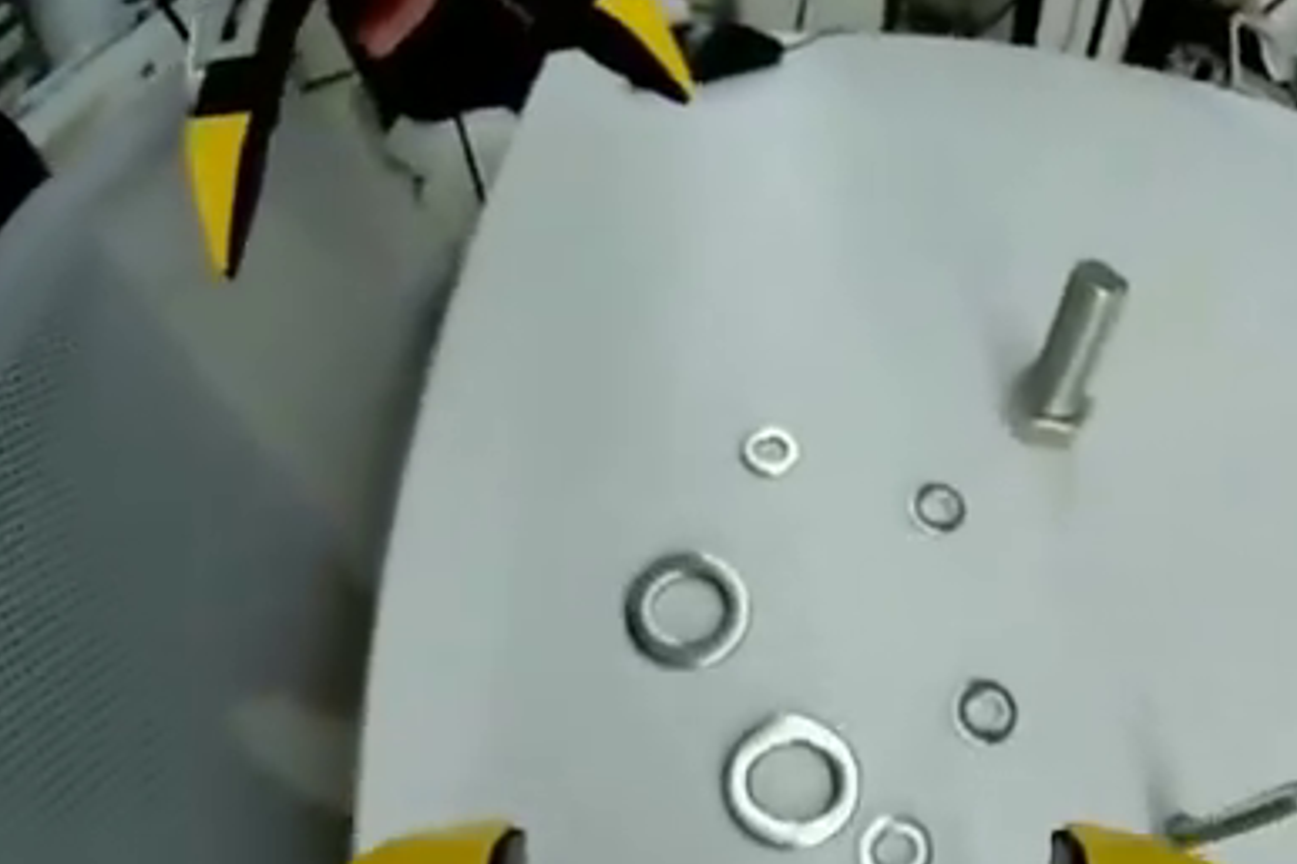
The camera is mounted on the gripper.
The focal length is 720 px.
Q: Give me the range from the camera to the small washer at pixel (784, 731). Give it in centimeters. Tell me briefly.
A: The small washer at pixel (784, 731) sits 18.4 cm from the camera.
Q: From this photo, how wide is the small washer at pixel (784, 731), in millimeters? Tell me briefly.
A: Width-wise, the small washer at pixel (784, 731) comes in at 34 mm.
